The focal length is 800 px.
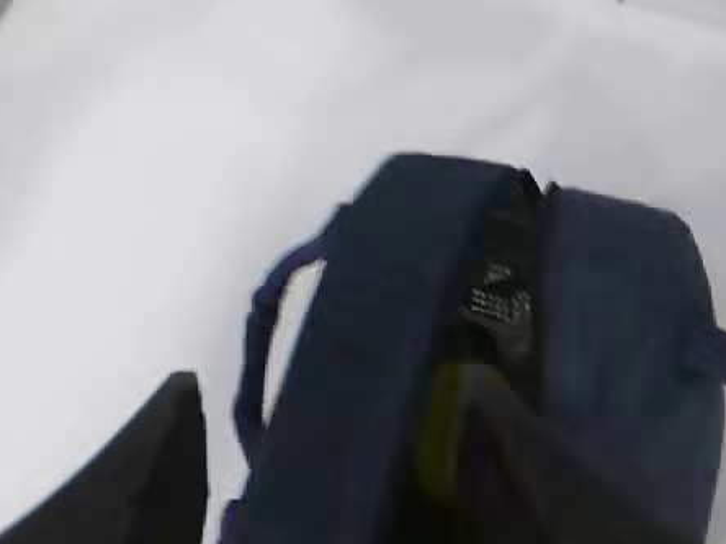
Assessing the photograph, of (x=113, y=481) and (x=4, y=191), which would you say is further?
(x=4, y=191)

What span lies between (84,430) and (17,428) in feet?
0.201

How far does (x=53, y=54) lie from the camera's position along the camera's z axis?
0.702 meters

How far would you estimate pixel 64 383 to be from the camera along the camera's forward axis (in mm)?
581

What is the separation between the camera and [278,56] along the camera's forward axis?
0.604 meters

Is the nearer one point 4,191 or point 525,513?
point 525,513

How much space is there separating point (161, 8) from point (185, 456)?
0.633m

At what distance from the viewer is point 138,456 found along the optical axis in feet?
0.304

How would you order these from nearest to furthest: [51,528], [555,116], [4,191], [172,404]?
1. [51,528]
2. [172,404]
3. [555,116]
4. [4,191]

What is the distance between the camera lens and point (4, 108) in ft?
2.308

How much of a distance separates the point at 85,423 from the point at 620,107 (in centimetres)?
41.3

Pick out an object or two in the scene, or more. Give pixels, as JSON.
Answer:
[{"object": "bag", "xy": [360, 433]}]

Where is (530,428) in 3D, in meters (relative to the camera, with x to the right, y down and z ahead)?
(0.021, 0.019, 0.101)

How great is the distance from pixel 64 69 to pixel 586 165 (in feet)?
1.499

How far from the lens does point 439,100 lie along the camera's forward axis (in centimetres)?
54.0

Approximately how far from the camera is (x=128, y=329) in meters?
0.575

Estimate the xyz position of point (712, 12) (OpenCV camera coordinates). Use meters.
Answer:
(0.195, -0.146, 0.459)

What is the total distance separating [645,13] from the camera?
1.623ft
